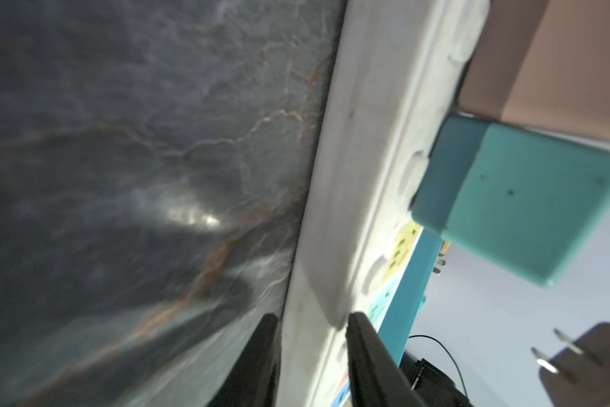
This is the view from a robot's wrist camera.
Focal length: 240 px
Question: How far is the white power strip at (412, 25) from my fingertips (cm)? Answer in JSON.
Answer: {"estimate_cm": 9.8}

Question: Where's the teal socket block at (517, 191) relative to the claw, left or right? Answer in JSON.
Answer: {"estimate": "right"}

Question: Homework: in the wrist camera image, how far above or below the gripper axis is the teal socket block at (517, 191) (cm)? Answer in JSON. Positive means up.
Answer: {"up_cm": 5.5}

